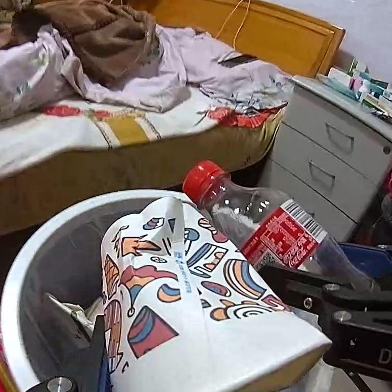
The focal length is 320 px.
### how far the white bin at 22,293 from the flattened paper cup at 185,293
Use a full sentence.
Between the white bin at 22,293 and the flattened paper cup at 185,293, the distance is 5.4 in.

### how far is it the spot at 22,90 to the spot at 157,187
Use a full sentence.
The spot at 157,187 lies at a distance from the spot at 22,90 of about 15.7 in.

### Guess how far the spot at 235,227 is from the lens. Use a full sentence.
The distance between the camera and the spot at 235,227 comes out to 7.0 in.

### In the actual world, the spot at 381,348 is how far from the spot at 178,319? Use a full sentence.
In the real scene, the spot at 381,348 and the spot at 178,319 are separated by 2.9 in, point to point.

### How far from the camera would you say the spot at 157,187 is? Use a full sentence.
The distance between the lens and the spot at 157,187 is 30.8 in.

